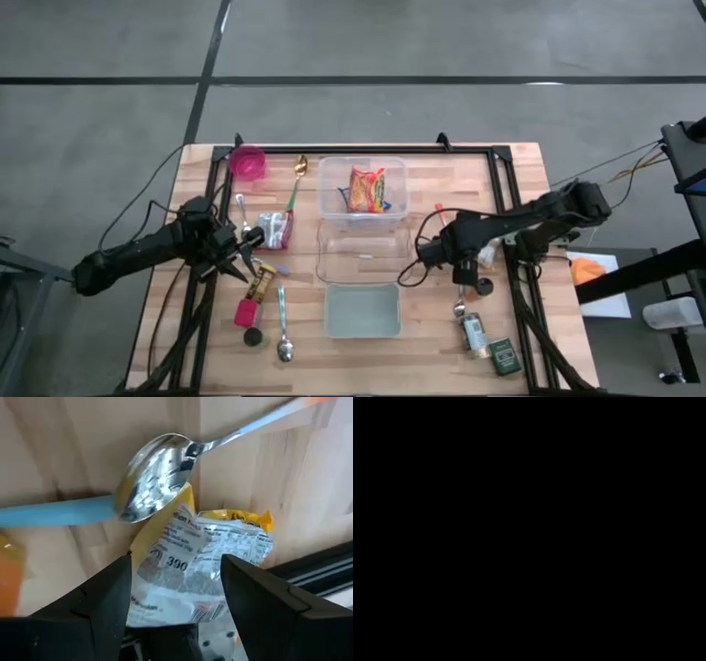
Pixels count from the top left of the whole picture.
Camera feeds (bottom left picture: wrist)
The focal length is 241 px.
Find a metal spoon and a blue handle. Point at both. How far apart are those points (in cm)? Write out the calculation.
Metal spoon: pixel (157, 474), depth ≈ 13.7 cm
Blue handle: pixel (35, 513), depth ≈ 14.1 cm
Gap across the image ≈ 7.5 cm
Depth gap = 14.1 - 13.7 = 0.4 cm
Distance = √(gap across the image² + depth gap²) = √(7.5² + 0.4²) = 7.5 cm
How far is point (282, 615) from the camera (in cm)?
6.8
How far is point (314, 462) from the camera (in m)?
0.191
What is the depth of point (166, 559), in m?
0.149
